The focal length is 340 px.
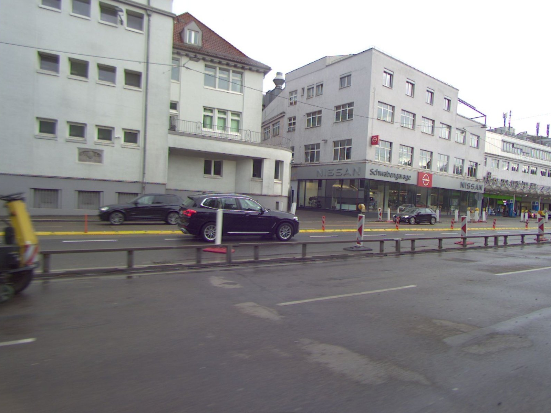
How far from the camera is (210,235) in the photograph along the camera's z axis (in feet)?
42.0

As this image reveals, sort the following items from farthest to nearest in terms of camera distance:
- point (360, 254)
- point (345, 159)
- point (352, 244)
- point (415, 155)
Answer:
point (415, 155), point (345, 159), point (352, 244), point (360, 254)

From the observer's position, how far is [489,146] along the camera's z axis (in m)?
70.1

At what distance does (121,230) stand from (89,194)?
1136 cm

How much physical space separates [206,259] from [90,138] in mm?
17625

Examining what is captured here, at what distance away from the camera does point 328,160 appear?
39.2 meters

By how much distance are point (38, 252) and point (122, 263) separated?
97.0 inches

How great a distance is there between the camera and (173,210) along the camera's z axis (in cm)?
1143

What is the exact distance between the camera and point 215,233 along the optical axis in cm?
1039

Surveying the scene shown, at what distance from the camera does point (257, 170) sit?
28.7 metres

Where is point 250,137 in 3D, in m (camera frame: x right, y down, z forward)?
(-2.42, -6.38, 33.04)

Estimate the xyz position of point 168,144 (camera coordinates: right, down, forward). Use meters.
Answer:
(-7.58, -4.26, 24.47)

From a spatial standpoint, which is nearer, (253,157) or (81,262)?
(81,262)

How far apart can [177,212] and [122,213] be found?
27.6 feet

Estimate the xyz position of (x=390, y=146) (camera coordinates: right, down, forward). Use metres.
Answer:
(12.82, -6.43, 37.41)

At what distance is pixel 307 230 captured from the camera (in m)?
16.3

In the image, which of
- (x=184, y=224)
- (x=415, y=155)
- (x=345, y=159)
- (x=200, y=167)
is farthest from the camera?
(x=415, y=155)

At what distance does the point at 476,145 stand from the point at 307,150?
85.9ft

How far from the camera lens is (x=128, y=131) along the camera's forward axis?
23482mm

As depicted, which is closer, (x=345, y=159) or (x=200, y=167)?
(x=200, y=167)

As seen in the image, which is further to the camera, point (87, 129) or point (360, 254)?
point (87, 129)

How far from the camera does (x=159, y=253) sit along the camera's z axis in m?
9.50

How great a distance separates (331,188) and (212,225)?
130 ft
